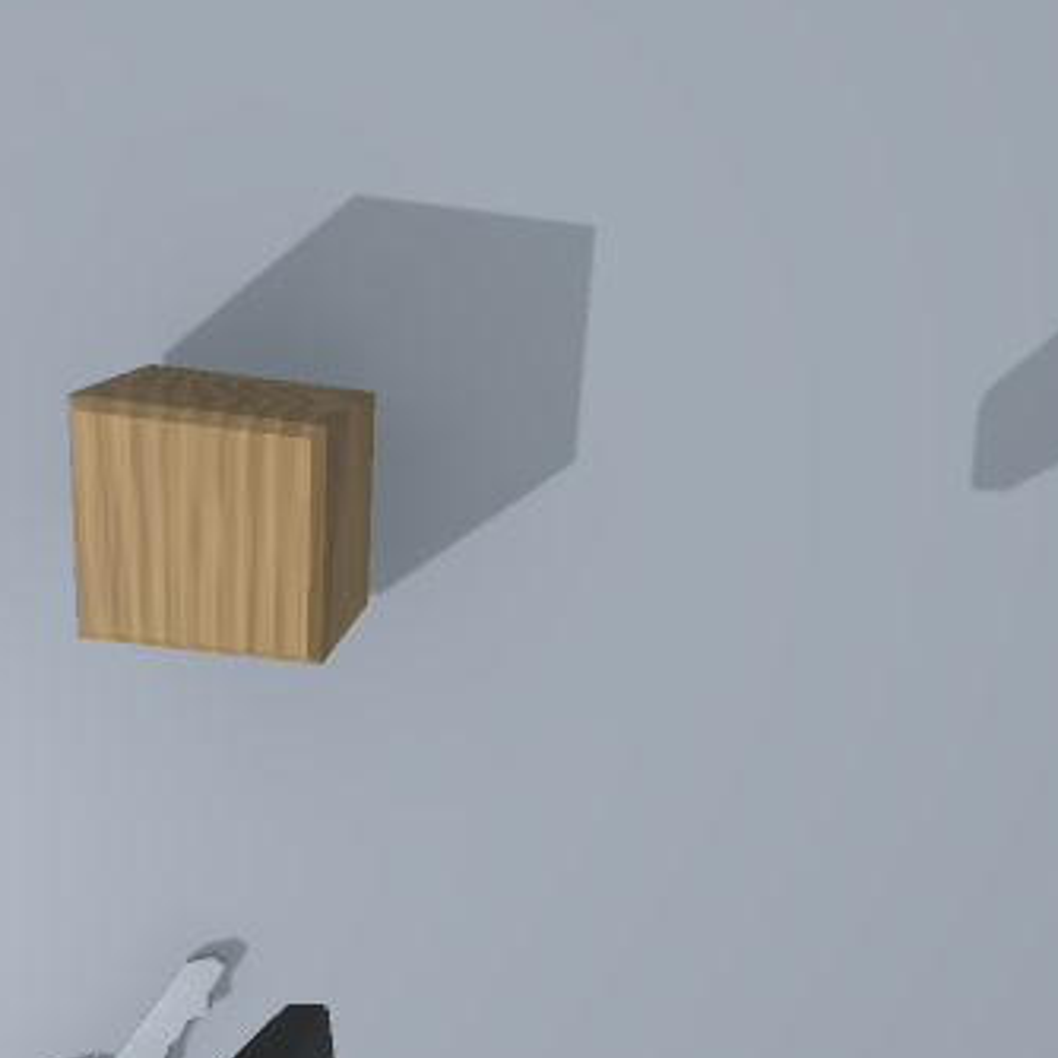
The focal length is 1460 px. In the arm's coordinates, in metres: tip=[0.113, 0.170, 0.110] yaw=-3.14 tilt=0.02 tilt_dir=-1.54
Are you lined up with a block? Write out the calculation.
Block: at (220, 511)
Where the gripper would land: (729, 779)
Gap right in the image ≈ -0.056 m
Gap up in the image ≈ 0.044 m
Image right, in the arm's axes = (cos(yaw), sin(yaw)) = (cos(-3.14), sin(-3.14)) = (-1.000, -0.002)
Image up, in the arm's axes = (-sin(yaw), cos(yaw)) = (0.002, -1.000)
Move = gap right × image right + gap up × image up = -0.056 × (-1.000, -0.002) + 0.044 × (0.002, -1.000) = (0.056, -0.044) m
New position = tip + move = (0.113, 0.170) + (0.056, -0.044) = (0.169, 0.126) m
Distance to move = √(0.056² + (-0.044)²) = 0.071 m
Lined up (within 0.02 m)? 0.071 ≥ 0.02, so no
